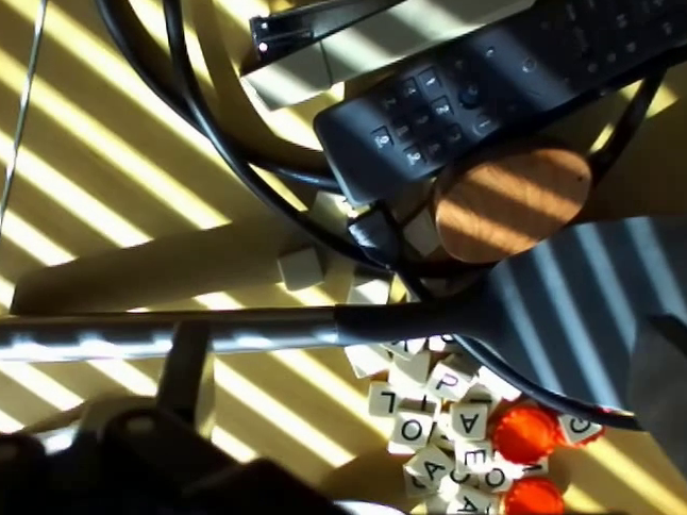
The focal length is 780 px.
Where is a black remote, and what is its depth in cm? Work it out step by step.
Pixel: (481, 89)
Endpoints: (495, 22), (544, 126)
Span in pixels = √((544 - 495)² + (126 - 22)²) = 115 px
Physical span ≈ 5.2 cm
Distance = focal length × physical span / span in pixels = 780 × 5.2 / 115 = 35.3 cm
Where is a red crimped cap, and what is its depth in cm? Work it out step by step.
Pixel: (533, 499)
Endpoints: (504, 497), (560, 495)
Span in pixels = √((560 - 504)² + (497 - 495)²) = 56 px
Physical span ≈ 3.1 cm
Distance = focal length × physical span / span in pixels = 780 × 3.1 / 56 = 43.2 cm
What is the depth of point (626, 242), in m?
0.34
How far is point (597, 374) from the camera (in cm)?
35.4
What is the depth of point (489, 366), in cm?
37.6
